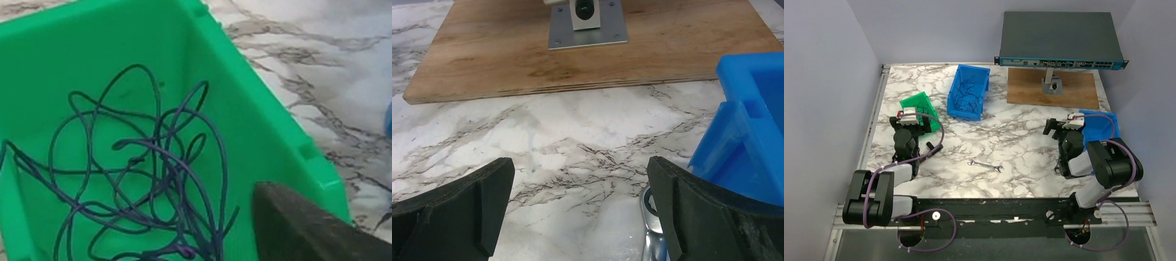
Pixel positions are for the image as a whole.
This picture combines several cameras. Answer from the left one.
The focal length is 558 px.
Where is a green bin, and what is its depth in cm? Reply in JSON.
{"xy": [84, 17], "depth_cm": 26.9}
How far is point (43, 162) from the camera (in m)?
0.30
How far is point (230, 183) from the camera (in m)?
0.27
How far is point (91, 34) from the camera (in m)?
0.28
